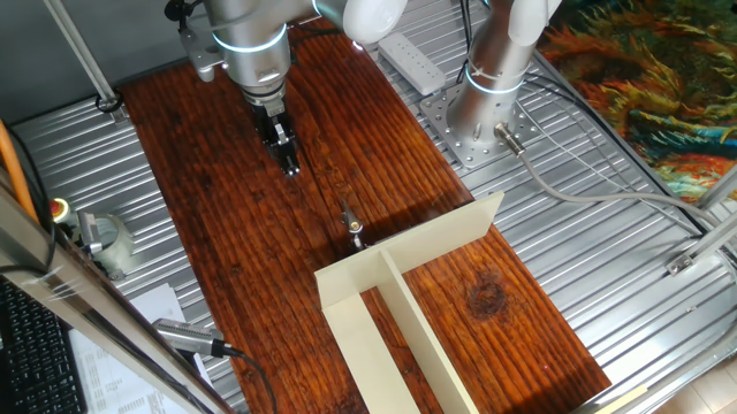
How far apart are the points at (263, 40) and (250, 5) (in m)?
0.060
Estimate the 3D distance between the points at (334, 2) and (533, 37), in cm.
49.9
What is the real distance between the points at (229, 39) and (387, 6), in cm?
21.0
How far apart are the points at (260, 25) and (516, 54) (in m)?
0.544
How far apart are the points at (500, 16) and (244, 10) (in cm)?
50.5
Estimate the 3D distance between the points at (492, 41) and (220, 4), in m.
0.559
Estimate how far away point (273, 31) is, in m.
0.704
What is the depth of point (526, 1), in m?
0.896
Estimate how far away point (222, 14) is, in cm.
65.8
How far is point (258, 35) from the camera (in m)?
0.691
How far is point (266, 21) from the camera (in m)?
0.681
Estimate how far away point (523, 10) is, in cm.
90.9
